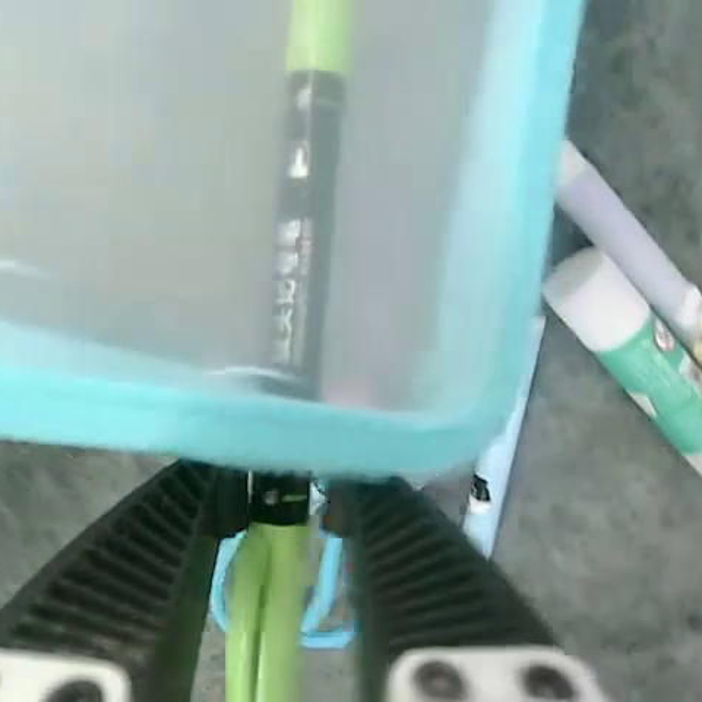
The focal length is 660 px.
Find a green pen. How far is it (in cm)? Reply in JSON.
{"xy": [265, 613], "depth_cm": 13.6}
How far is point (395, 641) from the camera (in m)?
0.085
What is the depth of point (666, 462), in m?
0.218
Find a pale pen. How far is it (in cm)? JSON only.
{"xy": [617, 220], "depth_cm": 18.3}
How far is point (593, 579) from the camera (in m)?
0.235
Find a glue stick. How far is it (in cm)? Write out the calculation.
Pixel: (648, 366)
Opposite edges: (625, 390), (679, 345)
Apparent size = sqrt((679 - 625)^2 + (390 - 345)^2) = 70 px
True size: about 2.0 cm
Distance from the camera = focal length * true size / apparent size = 660 * 2.0 / 70 = 18.9 cm
